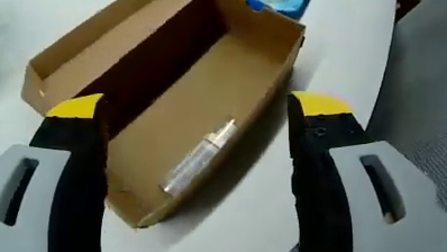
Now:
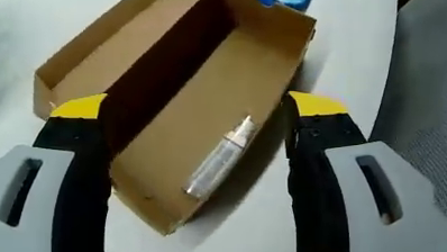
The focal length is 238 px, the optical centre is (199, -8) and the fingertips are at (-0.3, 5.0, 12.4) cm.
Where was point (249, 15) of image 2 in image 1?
[240, 19]
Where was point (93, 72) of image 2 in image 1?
[83, 67]
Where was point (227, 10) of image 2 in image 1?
[219, 14]
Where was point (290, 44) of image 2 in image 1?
[277, 49]
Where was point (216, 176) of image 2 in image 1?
[192, 176]
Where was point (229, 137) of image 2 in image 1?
[210, 139]
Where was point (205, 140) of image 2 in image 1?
[187, 140]
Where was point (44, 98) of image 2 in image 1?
[34, 86]
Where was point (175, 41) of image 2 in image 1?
[163, 41]
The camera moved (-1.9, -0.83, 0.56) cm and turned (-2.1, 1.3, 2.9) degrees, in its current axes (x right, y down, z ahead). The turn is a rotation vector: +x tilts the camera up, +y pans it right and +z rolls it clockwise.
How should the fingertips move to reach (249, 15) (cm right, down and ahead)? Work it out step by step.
Same point in image 1: (240, 19)
Lens distortion: small
With the camera's turn undone = (240, 19) rotated by (2.1, -1.3, -2.9) degrees = (235, 8)
Shift in x = 235 - 249 = -14 px
Pixels from centre = 235 - 199 = 36 px
Depth = (focal length * move right - pixels from centre * move ahead) / shift = (238 * (-1.9) - 36 * 0.56) / (-14) = (-452.2 - 20.16) / (-14) = -472.36 / (-14) = 33.7 cm
Right of the camera = (x - centre x) * depth / focal length = (249 - 199) * 33.7 / 238 = 7.1 cm
Down from the camera = (y - centre y) * depth / focal length = (15 - (-8)) * 33.7 / 238 = 3.3 cm
From the fingertips = (right, down, depth) - fingertips = (7.1, 3.3, 33.7) - (-0.3, 5.0, 12.4) = (7.4, -1.7, 21.3) cm
Would the fingertips close on that exact spot? no
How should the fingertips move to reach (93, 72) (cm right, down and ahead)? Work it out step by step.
Same point in image 1: (83, 67)
Lens distortion: too large to triangulate
Depth by eye ~ 28.8 cm
Right of the camera ~ -14.5 cm
Down from the camera ~ 10.9 cm
From the fingertips = (right, down, depth) - fingertips = (-14.5, 10.9, 28.8) - (-0.3, 5.0, 12.4) = (-14.2, 5.9, 16.4) cm
Would the fingertips close on that exact spot? no
